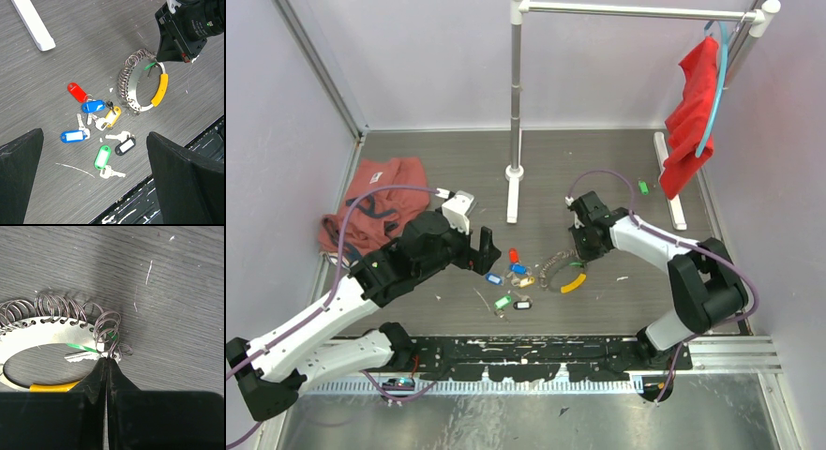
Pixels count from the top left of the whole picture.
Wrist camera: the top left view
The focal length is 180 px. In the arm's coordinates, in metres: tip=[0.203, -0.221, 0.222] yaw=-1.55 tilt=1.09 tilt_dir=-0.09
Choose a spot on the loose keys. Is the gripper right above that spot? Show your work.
Loose keys: pixel (92, 106)
Going straight down, the gripper lands at: (73, 141)
Error right in the picture ≈ 0.035 m
Error up in the picture ≈ 0.069 m
Picture right, in the arm's axes = (cos(yaw), sin(yaw)) = (cos(-1.55), sin(-1.55)) = (0.021, -1.000)
Picture up, in the arm's axes = (-sin(yaw), cos(yaw)) = (1.000, 0.021)
Move = error right · picture right + error up · picture up = 0.035 · (0.021, -1.000) + 0.069 · (1.000, 0.021) = (0.070, -0.034) m
New position = tip + move = (0.203, -0.221) + (0.070, -0.034) = (0.273, -0.255) m
Length of the move = √(0.070² + (-0.034)²) = 0.078 m
Lined up (within 0.02 m)? 0.078 ≥ 0.02, so no
